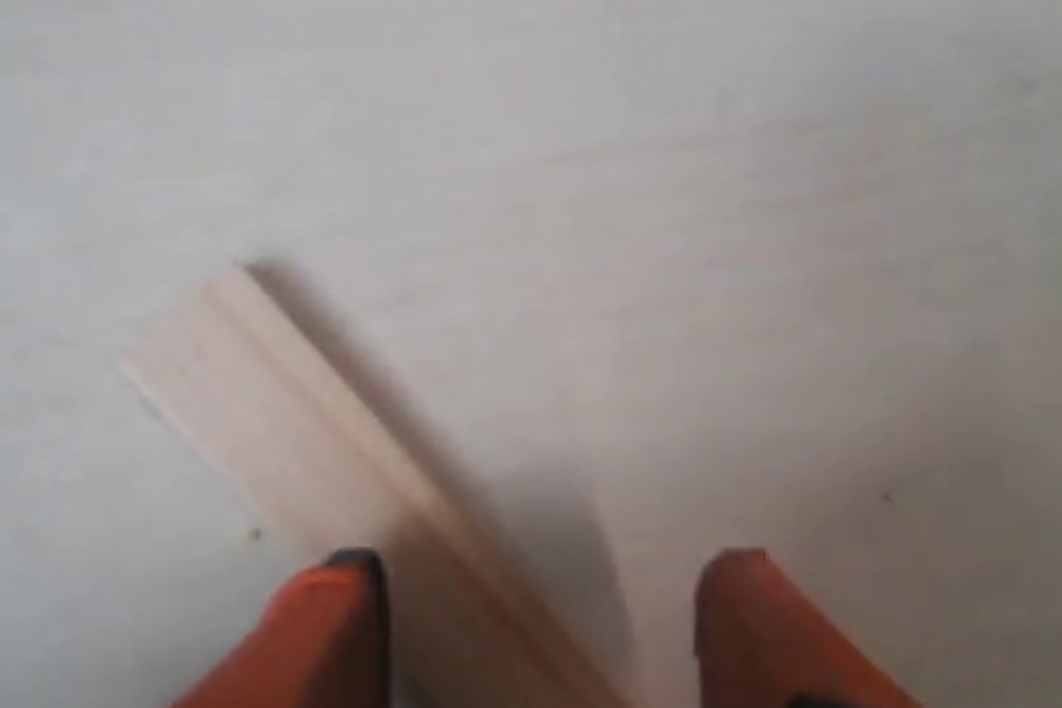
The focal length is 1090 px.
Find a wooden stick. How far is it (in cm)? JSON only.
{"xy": [226, 370], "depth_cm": 13.1}
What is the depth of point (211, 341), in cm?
13.0
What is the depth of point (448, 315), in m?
0.141
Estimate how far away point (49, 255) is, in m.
0.128
